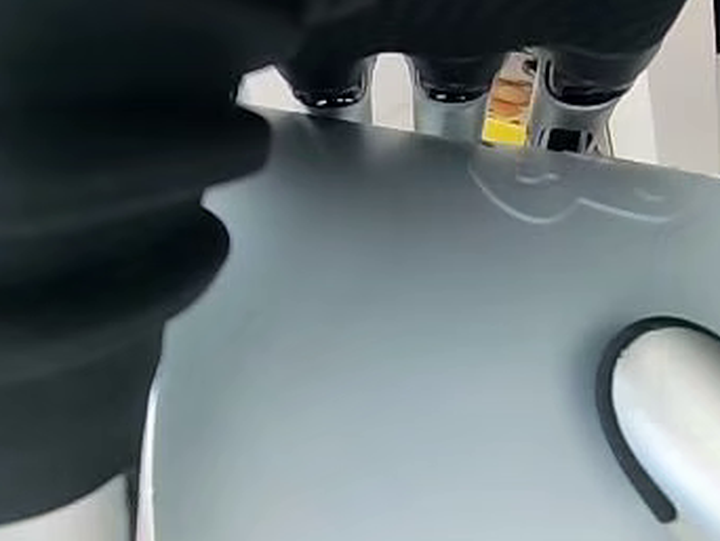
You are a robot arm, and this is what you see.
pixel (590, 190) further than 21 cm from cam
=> no
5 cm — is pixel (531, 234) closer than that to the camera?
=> no
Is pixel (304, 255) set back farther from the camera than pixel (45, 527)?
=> yes
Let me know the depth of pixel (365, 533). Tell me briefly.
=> Roughly 8.8 cm from the viewpoint.
